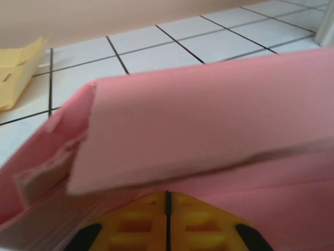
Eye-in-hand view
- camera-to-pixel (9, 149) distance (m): 0.190
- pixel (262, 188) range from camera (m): 0.137
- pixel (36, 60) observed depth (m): 0.284
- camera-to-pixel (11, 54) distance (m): 0.308
